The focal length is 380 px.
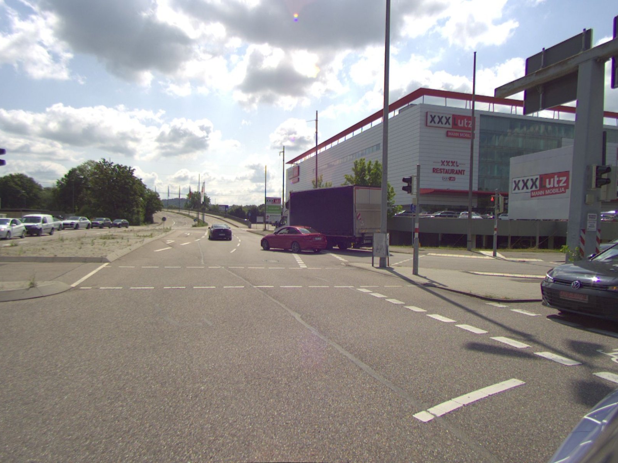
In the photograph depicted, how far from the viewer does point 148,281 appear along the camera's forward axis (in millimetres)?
9557

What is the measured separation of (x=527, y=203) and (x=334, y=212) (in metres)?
13.6

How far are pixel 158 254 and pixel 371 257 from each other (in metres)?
9.87

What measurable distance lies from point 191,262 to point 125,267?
2.58 metres

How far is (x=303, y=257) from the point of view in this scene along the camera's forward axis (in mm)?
17678

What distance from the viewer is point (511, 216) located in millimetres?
27972

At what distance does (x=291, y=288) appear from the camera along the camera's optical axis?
918 cm

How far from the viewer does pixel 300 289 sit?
9.12 metres

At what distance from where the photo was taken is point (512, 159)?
27786 mm

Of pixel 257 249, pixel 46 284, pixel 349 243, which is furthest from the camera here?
pixel 349 243

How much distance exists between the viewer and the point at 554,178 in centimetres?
2457

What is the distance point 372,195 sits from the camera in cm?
2227

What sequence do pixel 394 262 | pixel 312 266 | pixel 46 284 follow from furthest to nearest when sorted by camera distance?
1. pixel 394 262
2. pixel 312 266
3. pixel 46 284

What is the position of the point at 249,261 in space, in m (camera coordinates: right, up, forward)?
(-2.41, -1.14, 15.31)

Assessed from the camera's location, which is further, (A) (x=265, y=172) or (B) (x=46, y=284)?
(A) (x=265, y=172)

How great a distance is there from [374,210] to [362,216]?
4.16ft

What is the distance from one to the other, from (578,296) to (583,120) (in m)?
5.93

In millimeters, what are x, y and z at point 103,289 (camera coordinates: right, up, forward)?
(-4527, -1226, 8221)

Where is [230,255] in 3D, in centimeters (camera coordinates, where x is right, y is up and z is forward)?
(-370, -106, 1774)

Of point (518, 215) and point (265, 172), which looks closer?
point (518, 215)

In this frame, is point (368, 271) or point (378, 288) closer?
point (378, 288)

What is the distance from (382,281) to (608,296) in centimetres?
535

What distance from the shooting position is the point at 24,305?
21.1 feet
